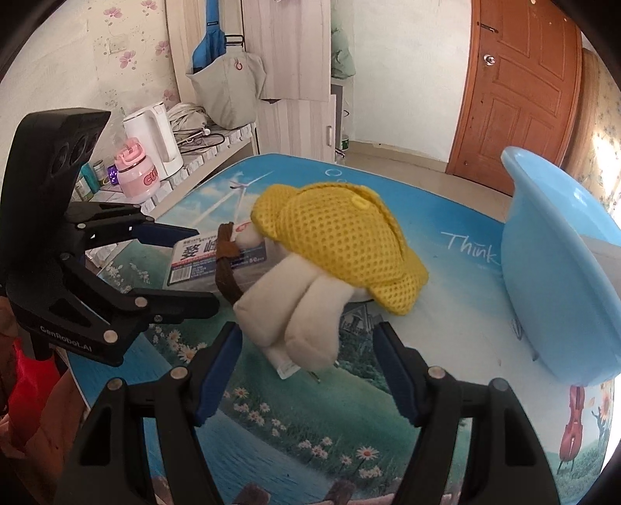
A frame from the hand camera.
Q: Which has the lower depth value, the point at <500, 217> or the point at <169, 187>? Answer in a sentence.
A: That's the point at <169, 187>.
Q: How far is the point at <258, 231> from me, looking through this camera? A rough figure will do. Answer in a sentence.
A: It's about 13 cm away.
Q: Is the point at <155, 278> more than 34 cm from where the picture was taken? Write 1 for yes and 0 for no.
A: 0
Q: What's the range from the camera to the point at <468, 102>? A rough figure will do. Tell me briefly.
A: Maybe 94 cm.
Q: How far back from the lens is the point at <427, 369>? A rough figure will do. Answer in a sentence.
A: Its depth is about 7 cm.
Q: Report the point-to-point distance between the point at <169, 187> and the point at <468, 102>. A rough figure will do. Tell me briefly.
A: approx 158 cm
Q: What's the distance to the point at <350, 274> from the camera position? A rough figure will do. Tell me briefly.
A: Estimated at 11 cm.
